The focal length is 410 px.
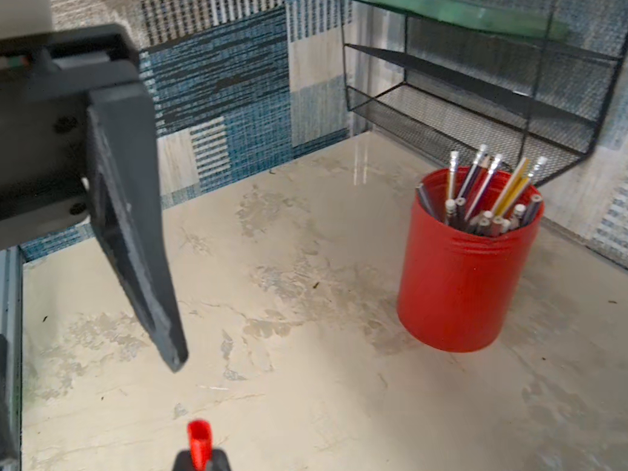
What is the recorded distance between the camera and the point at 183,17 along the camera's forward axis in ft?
2.081

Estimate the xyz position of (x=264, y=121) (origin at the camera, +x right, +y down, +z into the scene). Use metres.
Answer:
(-0.103, -0.208, 0.812)

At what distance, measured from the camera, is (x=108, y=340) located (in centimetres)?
49.3

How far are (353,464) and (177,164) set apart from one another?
0.562 m

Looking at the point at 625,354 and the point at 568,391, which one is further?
the point at 625,354

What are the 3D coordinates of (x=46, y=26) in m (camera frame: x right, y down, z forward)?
(-0.081, -0.060, 0.110)

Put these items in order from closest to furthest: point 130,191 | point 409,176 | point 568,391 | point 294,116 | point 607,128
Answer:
point 130,191, point 568,391, point 607,128, point 409,176, point 294,116

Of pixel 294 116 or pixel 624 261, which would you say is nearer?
pixel 624 261

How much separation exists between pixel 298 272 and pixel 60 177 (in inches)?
18.48

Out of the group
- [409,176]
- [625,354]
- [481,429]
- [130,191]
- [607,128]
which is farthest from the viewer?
[409,176]

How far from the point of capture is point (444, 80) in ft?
2.386

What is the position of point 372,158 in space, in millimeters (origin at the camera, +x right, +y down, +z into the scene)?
(95, -132, 811)

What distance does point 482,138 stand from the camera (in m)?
0.716

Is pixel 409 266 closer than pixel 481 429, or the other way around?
pixel 481 429

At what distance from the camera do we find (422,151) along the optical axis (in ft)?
2.668

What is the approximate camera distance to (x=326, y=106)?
880 millimetres

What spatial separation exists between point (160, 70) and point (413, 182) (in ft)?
1.501

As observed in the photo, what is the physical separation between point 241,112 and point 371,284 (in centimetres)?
40.1

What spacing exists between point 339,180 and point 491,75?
0.820 ft

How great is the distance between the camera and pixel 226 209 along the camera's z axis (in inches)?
27.77

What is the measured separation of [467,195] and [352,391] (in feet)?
0.733

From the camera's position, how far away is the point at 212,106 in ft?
2.412

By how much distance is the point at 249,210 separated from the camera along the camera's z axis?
2.296ft
